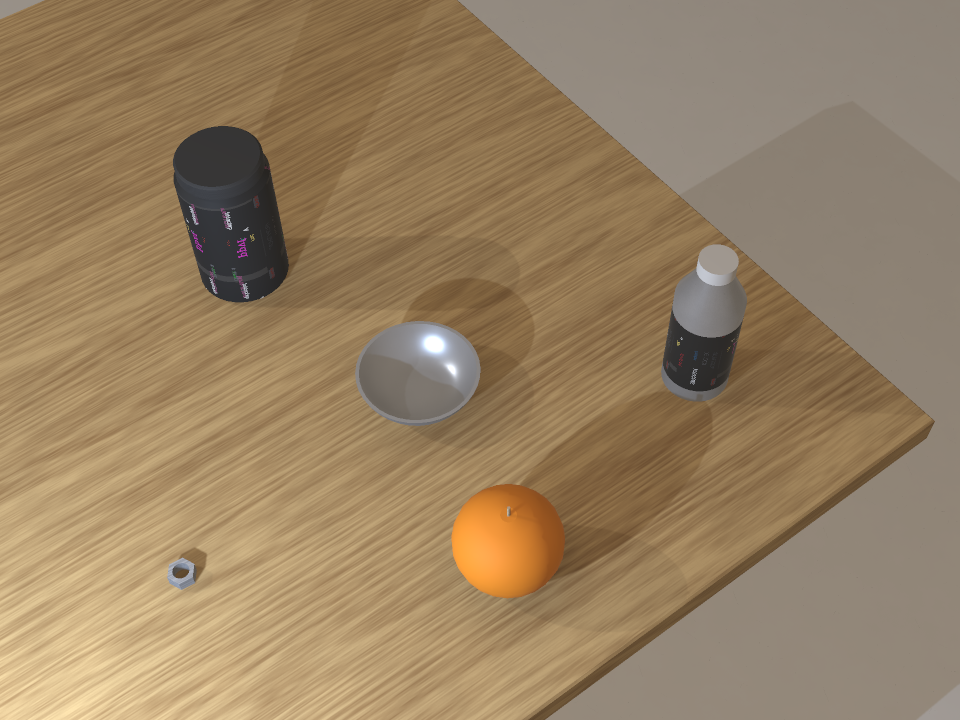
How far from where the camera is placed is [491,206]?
1.221 metres

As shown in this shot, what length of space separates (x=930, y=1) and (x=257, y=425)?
5.789ft

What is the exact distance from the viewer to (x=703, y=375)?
1.060 m

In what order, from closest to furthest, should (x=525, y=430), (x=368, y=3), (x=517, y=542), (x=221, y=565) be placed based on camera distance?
(x=517, y=542) < (x=221, y=565) < (x=525, y=430) < (x=368, y=3)

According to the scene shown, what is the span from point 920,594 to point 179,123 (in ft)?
3.556

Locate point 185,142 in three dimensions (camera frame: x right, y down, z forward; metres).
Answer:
(-0.239, -0.177, 1.068)

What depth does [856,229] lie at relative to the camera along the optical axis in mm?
2047

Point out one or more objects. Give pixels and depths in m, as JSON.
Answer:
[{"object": "jar", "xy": [231, 213], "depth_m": 1.059}, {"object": "bottle", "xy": [704, 326], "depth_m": 1.009}]

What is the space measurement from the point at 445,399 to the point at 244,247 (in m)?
0.210

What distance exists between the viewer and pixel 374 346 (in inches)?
43.11

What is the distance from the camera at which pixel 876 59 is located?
2.274 m

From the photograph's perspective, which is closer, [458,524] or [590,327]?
[458,524]

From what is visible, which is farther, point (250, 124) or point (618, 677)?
point (618, 677)

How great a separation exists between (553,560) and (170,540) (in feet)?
0.990

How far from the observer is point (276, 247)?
1.127 m

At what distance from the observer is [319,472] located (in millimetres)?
1054

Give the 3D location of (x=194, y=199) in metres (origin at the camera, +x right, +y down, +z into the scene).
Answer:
(-0.229, -0.129, 1.054)

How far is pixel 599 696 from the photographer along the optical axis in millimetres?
1608
